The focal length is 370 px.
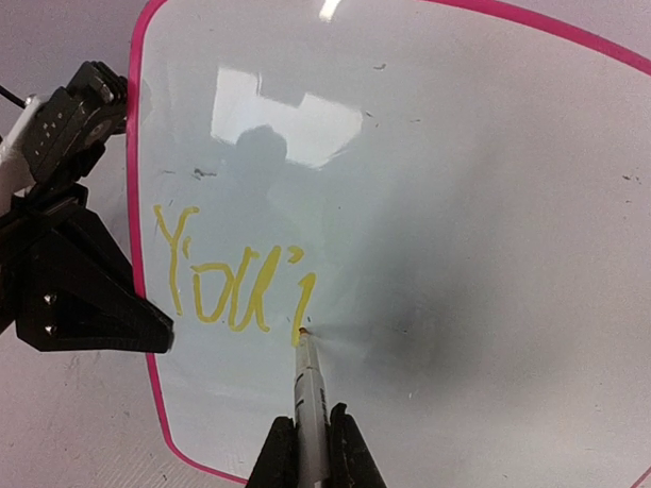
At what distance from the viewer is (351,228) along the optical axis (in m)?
0.141

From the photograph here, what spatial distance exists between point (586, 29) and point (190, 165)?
0.549 feet

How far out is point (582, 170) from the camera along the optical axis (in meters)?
0.117

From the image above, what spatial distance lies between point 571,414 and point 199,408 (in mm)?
212

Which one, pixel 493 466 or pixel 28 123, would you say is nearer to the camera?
pixel 28 123

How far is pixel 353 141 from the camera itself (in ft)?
0.426

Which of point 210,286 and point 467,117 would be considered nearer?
point 467,117

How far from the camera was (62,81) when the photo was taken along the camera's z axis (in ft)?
1.483

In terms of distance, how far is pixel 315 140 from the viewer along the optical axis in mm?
132

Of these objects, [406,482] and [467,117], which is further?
[406,482]

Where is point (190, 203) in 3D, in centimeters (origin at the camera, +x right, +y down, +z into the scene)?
(-5.7, -1.7, 14.9)

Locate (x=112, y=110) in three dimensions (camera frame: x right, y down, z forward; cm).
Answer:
(-8.8, -5.6, 12.7)

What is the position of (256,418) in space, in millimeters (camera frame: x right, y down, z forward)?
(-37, 97, 185)

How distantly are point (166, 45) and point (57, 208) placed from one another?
0.110 metres

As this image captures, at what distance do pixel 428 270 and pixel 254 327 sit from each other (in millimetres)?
82

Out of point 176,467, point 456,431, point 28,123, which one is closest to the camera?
point 28,123

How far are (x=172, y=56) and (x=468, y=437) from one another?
230 mm

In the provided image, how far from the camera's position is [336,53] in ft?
0.391

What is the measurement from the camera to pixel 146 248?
160mm

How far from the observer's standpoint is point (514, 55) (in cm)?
10.7

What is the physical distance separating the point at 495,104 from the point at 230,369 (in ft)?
0.556

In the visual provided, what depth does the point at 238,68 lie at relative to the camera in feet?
0.413

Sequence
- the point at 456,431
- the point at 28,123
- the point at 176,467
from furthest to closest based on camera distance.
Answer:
1. the point at 176,467
2. the point at 456,431
3. the point at 28,123
